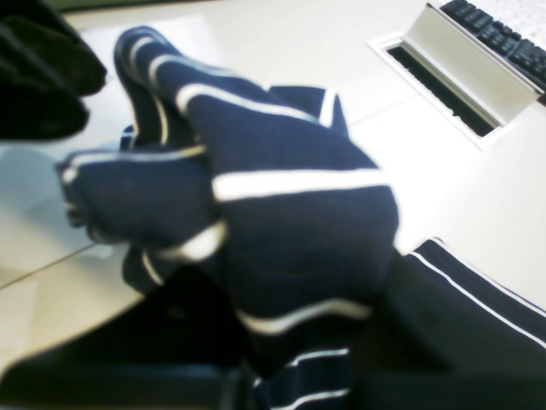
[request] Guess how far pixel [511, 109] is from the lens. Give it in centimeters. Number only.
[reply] 40.3
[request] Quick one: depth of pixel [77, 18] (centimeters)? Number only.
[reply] 36.6
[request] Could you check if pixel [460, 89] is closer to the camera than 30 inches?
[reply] Yes.
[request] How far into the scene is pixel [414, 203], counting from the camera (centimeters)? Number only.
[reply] 32.0
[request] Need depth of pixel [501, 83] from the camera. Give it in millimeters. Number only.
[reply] 398
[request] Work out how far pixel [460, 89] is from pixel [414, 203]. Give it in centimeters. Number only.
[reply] 22.4
